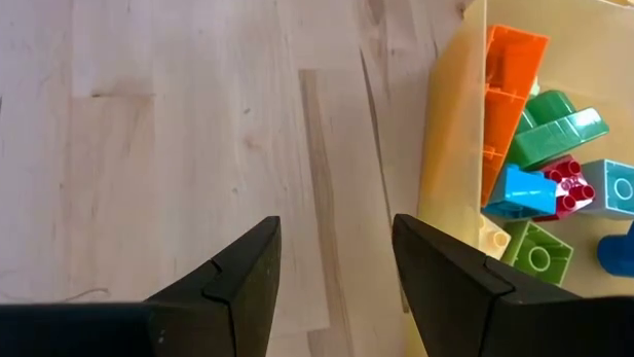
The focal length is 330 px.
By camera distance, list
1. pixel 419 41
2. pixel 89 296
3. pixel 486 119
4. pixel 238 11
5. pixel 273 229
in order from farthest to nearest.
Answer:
pixel 419 41 → pixel 238 11 → pixel 486 119 → pixel 89 296 → pixel 273 229

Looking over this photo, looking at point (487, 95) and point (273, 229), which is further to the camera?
point (487, 95)

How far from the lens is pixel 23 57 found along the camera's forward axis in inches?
7.25

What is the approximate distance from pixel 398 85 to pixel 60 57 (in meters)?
0.205

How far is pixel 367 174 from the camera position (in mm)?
207

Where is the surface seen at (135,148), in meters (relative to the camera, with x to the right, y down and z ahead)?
(-0.102, -0.017, 0.185)

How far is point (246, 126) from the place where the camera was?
19.9cm

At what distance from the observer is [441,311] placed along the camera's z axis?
0.269 feet

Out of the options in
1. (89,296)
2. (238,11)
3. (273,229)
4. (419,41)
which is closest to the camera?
(273,229)

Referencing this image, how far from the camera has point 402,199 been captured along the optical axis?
0.208 metres

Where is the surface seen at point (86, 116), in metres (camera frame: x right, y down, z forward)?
(-0.129, -0.035, 0.184)

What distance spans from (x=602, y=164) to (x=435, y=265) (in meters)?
0.196

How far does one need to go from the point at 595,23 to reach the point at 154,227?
0.897 ft

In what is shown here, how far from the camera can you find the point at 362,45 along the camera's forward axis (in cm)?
22.5

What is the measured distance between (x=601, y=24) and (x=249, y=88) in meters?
0.208

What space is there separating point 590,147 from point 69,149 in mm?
337

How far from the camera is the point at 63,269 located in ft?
0.546

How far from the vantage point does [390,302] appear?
0.193 metres

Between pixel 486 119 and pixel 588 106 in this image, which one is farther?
pixel 588 106

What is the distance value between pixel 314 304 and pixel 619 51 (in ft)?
0.818

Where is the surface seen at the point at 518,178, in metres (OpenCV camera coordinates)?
(0.111, 0.000, 0.186)

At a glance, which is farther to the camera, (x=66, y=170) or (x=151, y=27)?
(x=151, y=27)

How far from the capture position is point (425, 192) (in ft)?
0.668
